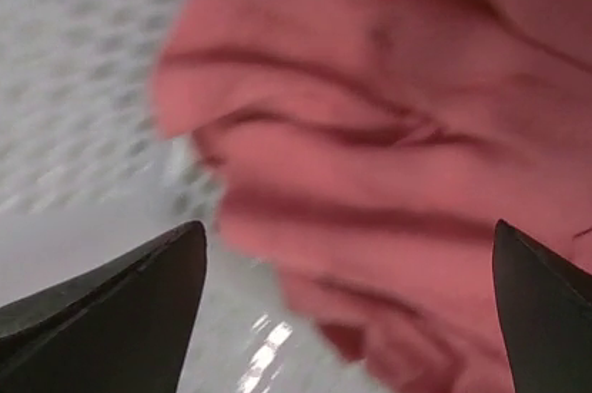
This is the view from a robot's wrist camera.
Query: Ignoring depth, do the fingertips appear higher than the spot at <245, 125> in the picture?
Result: No.
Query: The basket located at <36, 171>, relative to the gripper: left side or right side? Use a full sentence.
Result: Relative to the gripper, the basket located at <36, 171> is on the left.
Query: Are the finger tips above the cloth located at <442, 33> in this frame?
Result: No.
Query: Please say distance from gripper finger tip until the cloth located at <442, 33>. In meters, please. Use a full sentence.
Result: The cloth located at <442, 33> lies roughly 0.074 meters from the fingertips.
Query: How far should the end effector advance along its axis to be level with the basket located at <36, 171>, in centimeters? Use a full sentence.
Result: Only counting the approach direction, the basket located at <36, 171> is forward of the fingertip plane by 3.7 centimeters.
